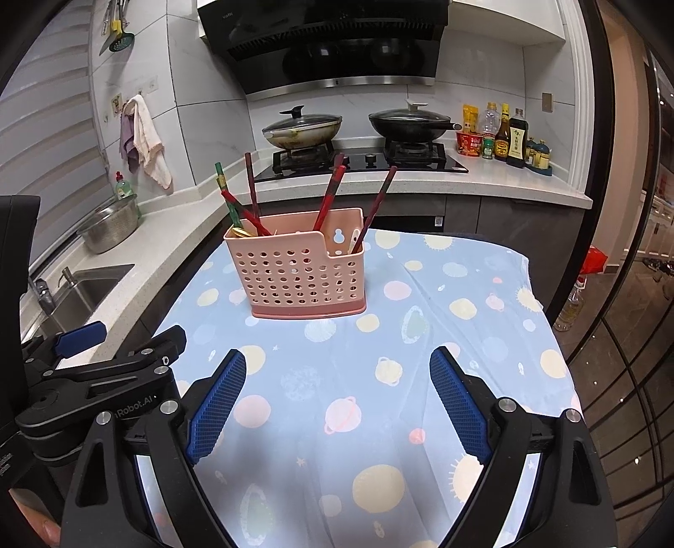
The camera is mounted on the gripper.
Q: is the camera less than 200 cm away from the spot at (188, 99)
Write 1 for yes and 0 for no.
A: 1
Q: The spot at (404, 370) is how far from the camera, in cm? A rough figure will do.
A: 31 cm
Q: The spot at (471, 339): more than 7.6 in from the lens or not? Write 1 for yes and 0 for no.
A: 1
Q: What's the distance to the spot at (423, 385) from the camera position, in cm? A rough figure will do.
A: 29 cm
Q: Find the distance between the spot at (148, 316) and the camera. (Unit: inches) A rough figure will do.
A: 17 in
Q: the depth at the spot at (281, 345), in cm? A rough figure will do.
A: 36 cm
